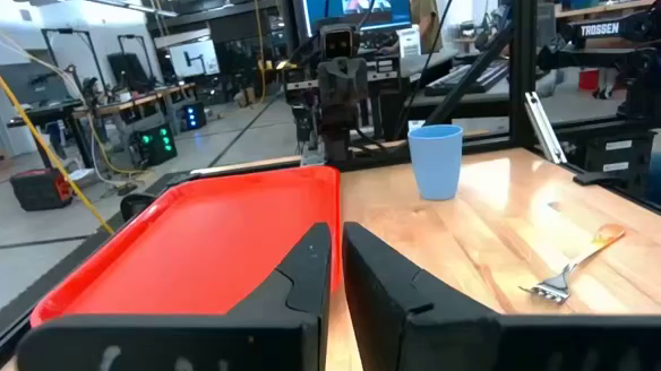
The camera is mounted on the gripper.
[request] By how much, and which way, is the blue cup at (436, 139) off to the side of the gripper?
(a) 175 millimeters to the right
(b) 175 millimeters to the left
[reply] a
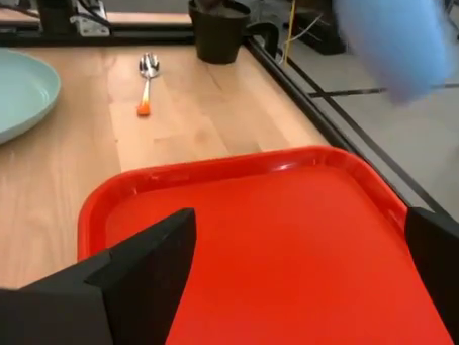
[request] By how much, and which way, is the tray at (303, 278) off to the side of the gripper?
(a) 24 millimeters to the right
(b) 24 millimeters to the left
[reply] a
